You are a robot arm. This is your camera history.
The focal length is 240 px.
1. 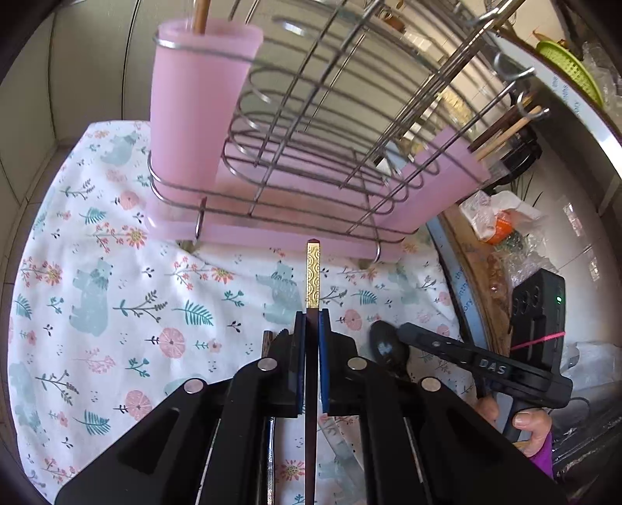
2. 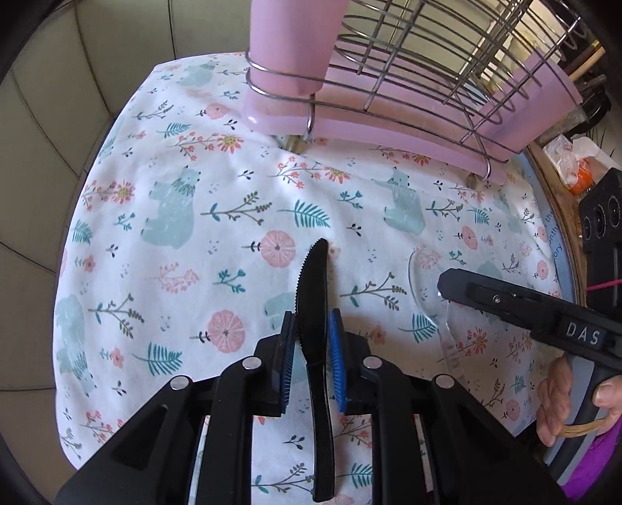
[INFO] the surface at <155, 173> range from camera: 14.4 centimeters
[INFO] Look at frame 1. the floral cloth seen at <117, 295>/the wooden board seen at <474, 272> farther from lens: the wooden board
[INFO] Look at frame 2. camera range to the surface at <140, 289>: 11.6 centimeters
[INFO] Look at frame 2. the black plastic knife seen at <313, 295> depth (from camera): 13.2 centimeters
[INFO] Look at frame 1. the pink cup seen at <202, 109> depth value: 9.9 centimeters
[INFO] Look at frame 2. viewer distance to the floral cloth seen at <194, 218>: 13.9 centimeters
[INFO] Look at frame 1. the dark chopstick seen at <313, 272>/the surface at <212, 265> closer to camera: the dark chopstick seen at <313, 272>
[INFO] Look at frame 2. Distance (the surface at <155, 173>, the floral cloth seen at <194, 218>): 5.6 centimeters
